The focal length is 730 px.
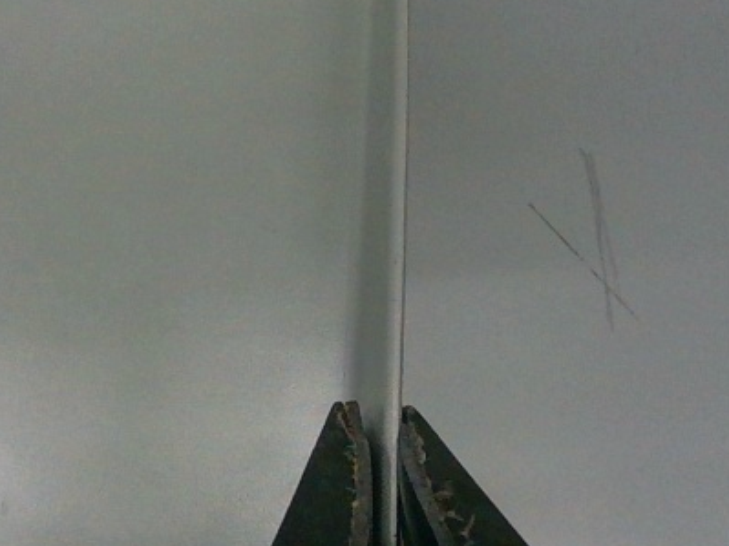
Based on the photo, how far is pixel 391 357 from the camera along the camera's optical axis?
4.07 inches

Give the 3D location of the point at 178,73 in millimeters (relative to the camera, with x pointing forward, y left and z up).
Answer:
(148, 39, 41)

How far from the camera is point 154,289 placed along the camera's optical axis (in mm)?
125

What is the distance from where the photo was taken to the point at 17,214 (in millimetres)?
137

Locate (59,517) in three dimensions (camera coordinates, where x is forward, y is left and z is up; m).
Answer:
(0.110, 0.047, -0.038)

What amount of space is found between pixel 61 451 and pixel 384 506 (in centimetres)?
5.8

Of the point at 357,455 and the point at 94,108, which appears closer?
the point at 357,455

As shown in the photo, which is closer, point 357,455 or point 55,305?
point 357,455

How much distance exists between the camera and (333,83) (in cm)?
14.1

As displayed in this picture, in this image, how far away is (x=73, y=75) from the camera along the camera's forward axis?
15.2 centimetres

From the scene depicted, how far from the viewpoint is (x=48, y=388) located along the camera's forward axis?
12.0 cm

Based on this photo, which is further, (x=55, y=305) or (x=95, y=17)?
(x=95, y=17)

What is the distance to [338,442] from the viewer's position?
0.292ft

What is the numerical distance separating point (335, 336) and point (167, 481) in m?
0.034

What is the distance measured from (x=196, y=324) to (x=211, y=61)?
0.059 metres

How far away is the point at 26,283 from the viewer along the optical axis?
0.129m

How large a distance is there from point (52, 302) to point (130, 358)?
0.067 ft
